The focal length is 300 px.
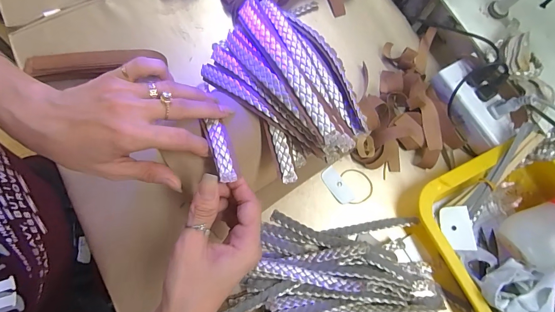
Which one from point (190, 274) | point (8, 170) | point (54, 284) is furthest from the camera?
point (54, 284)

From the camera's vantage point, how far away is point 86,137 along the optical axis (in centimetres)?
22.3

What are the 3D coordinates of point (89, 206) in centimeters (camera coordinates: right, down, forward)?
(-23.4, 6.3, 37.1)

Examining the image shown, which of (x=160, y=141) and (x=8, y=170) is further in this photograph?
(x=8, y=170)

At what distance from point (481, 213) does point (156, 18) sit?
0.522 m

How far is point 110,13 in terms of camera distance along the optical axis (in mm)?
441

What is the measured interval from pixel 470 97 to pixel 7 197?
0.505 meters

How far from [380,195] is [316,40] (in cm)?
21.1

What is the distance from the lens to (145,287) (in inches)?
13.88

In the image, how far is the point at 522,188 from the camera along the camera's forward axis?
379mm

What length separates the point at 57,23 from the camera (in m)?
0.432

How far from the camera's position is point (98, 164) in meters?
0.241

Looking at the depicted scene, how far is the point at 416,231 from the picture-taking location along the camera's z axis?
1.216 feet

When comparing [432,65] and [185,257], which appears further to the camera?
[432,65]

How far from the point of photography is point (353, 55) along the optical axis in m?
0.436

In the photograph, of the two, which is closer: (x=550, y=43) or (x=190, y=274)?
(x=190, y=274)

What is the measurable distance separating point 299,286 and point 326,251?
0.160 ft

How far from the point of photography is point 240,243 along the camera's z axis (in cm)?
23.5

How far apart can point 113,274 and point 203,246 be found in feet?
0.675

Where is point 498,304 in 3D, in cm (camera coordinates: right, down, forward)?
(22.6, 15.2, 30.4)

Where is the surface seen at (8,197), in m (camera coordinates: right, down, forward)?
(-0.221, 0.034, 0.244)

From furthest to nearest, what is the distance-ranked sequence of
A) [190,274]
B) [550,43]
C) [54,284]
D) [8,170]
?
1. [550,43]
2. [54,284]
3. [8,170]
4. [190,274]

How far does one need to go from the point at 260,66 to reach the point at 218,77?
0.060 m
